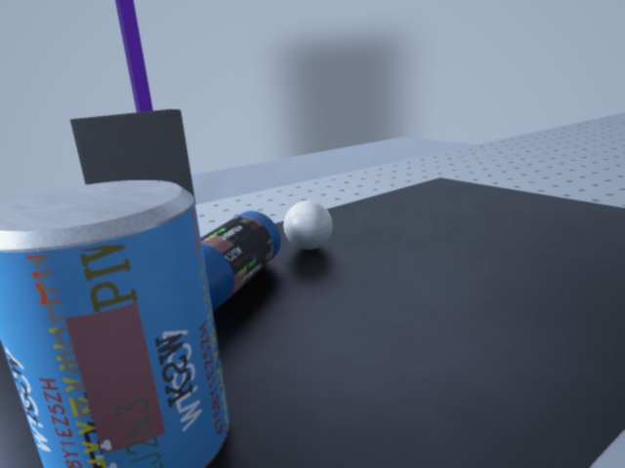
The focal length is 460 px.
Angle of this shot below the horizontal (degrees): 19
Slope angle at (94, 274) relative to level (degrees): 90
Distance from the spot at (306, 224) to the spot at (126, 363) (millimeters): 246
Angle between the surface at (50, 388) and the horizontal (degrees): 90
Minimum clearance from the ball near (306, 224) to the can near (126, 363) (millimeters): 178
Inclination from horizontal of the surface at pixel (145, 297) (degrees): 90
